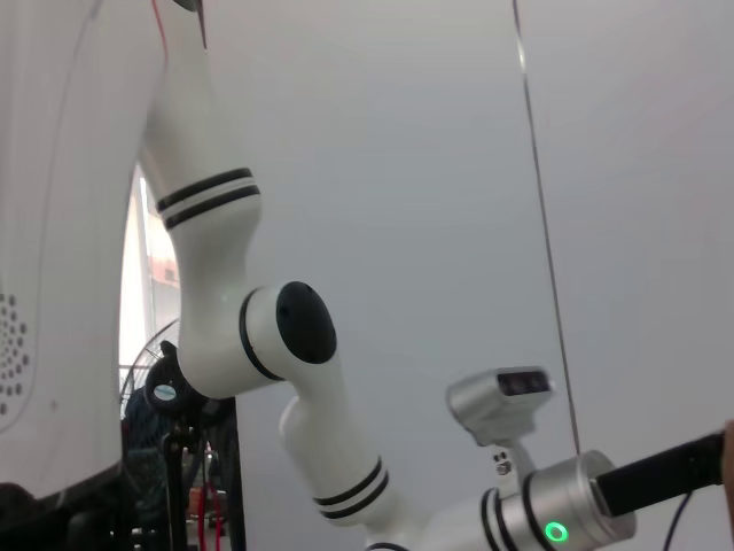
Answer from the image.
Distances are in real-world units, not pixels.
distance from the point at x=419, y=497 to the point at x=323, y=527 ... 12 centimeters
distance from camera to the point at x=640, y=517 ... 79 centimeters
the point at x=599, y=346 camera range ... 81 centimeters
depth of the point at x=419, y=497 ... 82 centimeters
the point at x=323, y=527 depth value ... 83 centimeters
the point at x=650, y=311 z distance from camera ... 80 centimeters
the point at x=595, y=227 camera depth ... 82 centimeters
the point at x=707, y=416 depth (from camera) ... 78 centimeters
